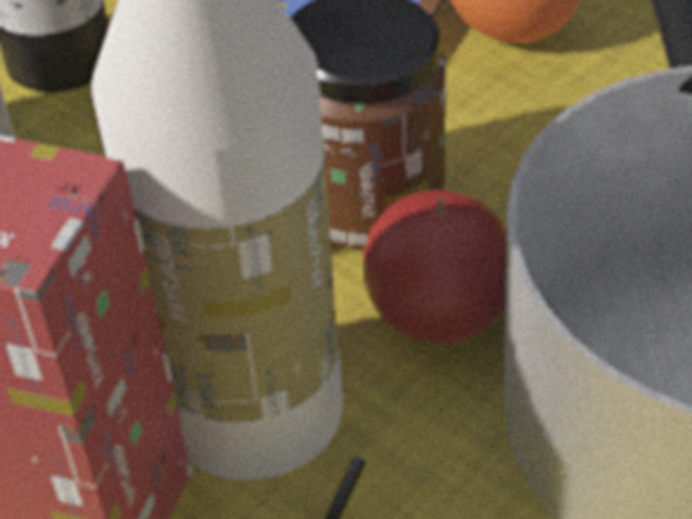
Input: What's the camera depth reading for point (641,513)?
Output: 51.1 centimetres
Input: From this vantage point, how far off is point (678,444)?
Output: 47.0 centimetres
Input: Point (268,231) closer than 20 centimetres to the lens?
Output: no
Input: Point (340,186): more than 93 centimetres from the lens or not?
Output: no
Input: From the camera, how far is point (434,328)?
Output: 59.9 centimetres
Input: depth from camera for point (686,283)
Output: 64.5 centimetres
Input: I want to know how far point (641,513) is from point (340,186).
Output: 21.6 centimetres
